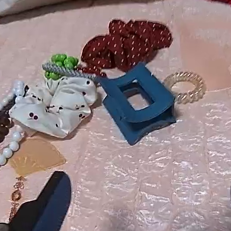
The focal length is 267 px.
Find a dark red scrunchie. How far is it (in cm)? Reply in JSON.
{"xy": [127, 45], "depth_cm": 28.1}
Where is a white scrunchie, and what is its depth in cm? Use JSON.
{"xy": [57, 107], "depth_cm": 22.7}
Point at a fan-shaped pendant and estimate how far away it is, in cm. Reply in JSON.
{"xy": [35, 161], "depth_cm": 21.7}
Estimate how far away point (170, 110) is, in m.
0.229
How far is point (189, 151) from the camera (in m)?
0.206
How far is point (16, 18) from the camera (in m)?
0.456
